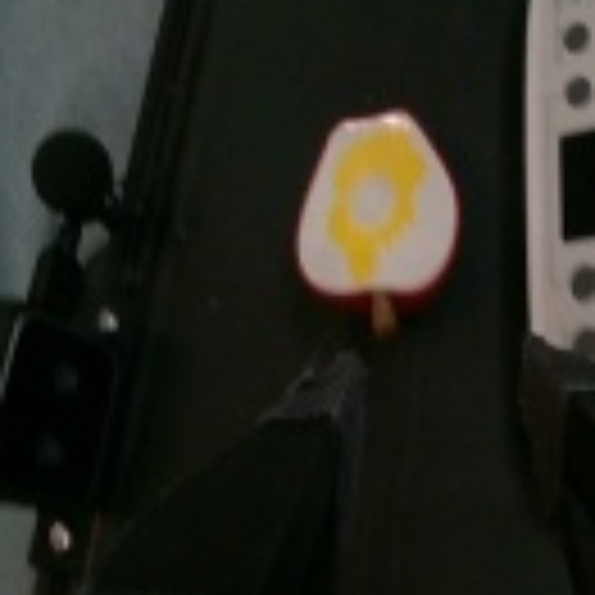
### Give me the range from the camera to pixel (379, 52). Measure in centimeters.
28.7 cm

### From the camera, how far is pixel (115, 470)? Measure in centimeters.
27.2 cm

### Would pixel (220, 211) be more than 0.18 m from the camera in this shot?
yes

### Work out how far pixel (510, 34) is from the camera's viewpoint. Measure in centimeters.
27.1 cm

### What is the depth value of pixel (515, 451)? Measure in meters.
0.236 m

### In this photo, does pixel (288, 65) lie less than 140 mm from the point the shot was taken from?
no

